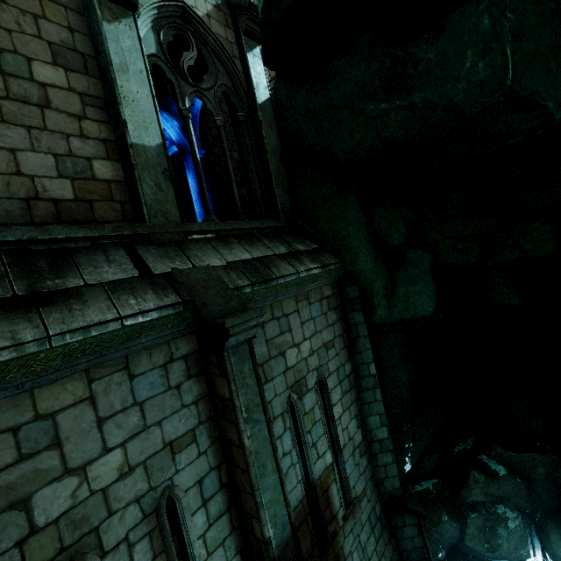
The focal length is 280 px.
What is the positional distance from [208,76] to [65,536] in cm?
783

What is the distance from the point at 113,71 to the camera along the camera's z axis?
13.9ft

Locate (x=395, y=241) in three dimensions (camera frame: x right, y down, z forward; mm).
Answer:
(2649, -896, 6445)

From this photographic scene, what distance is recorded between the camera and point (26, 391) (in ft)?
8.80

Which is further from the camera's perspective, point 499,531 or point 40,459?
point 499,531

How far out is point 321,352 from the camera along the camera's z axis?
614 centimetres

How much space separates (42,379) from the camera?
2742mm

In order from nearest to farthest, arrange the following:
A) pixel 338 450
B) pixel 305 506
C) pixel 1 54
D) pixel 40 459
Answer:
pixel 40 459, pixel 1 54, pixel 305 506, pixel 338 450

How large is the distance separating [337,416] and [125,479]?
441 centimetres

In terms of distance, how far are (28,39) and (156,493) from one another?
627 cm

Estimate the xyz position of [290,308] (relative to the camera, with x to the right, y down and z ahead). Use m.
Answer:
(0.20, 0.55, 5.59)

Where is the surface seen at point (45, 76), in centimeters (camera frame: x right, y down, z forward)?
(-333, -288, 397)

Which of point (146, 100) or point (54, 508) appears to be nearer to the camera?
point (54, 508)

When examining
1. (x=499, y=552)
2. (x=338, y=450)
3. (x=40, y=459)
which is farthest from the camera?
(x=499, y=552)

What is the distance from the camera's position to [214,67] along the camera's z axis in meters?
6.29

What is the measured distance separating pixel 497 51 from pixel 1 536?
6.43m

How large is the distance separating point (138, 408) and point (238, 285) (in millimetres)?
2090

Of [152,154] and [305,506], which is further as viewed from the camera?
[305,506]

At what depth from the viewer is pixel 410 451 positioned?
10.8 m

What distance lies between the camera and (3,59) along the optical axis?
3658mm

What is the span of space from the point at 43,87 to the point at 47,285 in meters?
3.02

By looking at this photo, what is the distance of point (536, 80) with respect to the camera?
281cm

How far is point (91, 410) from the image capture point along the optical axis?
3.03 meters
